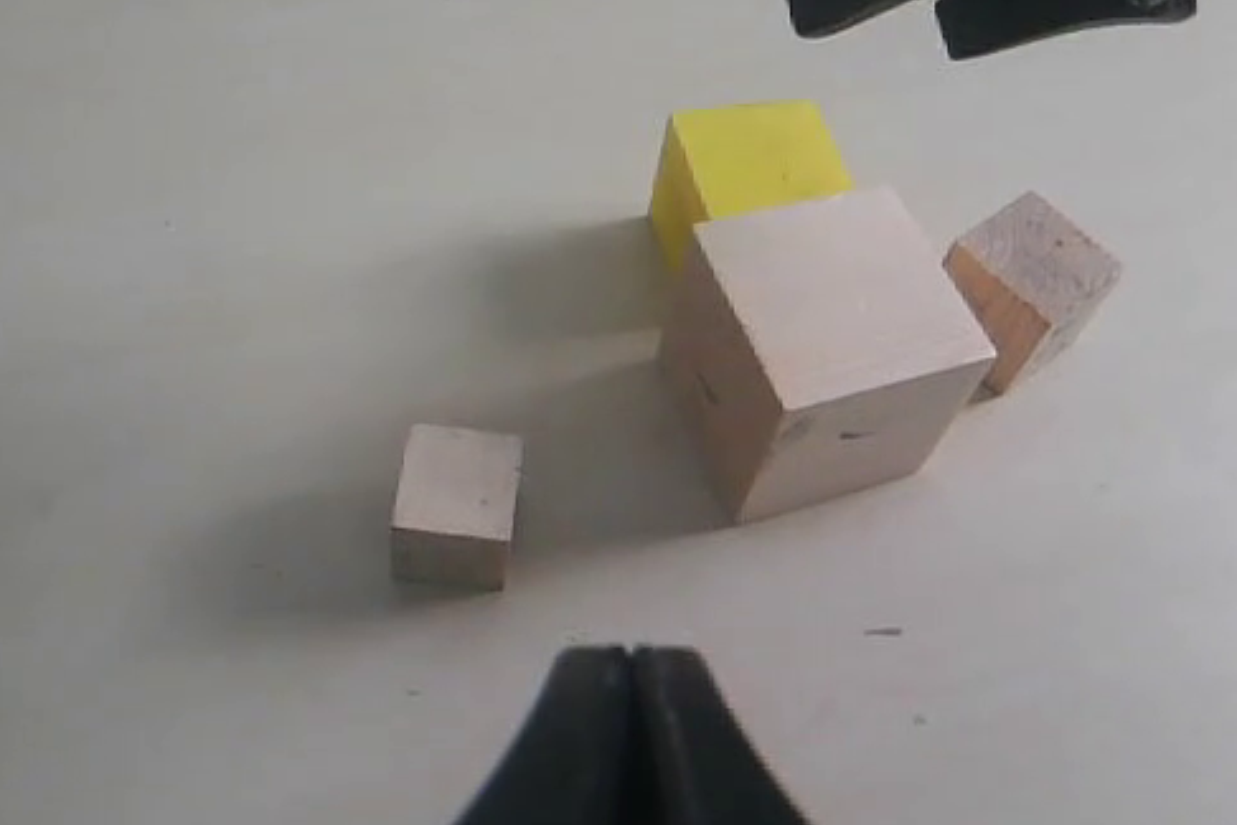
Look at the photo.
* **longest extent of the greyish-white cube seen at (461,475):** 5 centimeters
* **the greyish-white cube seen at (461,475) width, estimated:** 4 centimeters
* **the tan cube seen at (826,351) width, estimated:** 11 centimeters
